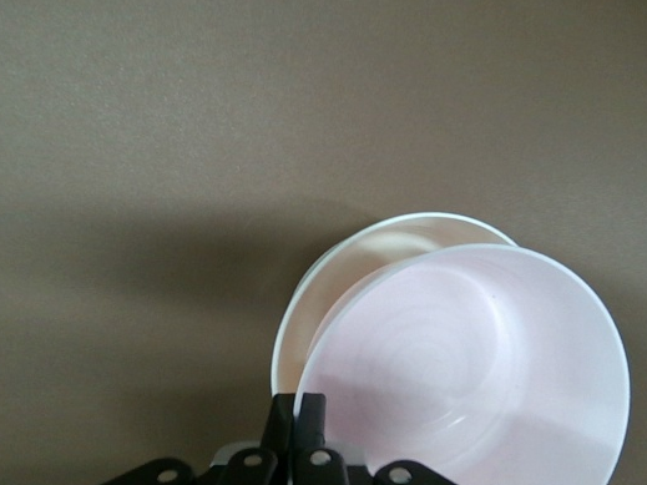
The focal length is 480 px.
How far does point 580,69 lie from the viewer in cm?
22.7

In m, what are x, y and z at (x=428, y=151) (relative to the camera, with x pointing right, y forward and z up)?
(0.047, 0.216, 0.041)

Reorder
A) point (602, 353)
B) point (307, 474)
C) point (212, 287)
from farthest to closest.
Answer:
point (212, 287) → point (602, 353) → point (307, 474)

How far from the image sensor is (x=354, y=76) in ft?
0.68

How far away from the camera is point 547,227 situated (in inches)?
9.20

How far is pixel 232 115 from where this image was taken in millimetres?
197

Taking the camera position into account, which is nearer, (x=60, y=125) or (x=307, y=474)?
(x=307, y=474)

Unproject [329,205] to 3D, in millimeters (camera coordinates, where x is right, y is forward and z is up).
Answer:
(3, 210, 16)

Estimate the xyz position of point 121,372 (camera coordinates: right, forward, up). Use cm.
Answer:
(-8.4, 20.0, -5.4)

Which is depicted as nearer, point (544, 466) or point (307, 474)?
point (307, 474)

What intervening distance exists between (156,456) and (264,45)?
180mm

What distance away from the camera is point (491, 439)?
0.640 feet

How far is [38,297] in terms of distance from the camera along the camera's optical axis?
0.624 ft

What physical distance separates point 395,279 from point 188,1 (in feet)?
0.45

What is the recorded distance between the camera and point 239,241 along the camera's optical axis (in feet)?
0.67

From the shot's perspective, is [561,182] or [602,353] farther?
[561,182]

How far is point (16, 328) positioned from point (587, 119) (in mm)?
269

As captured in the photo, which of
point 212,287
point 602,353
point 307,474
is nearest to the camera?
point 307,474

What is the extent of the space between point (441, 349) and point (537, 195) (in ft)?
0.30

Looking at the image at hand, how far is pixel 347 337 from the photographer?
198mm

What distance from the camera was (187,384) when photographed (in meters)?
0.21

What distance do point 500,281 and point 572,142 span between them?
0.09 m

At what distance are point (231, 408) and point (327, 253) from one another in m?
0.08
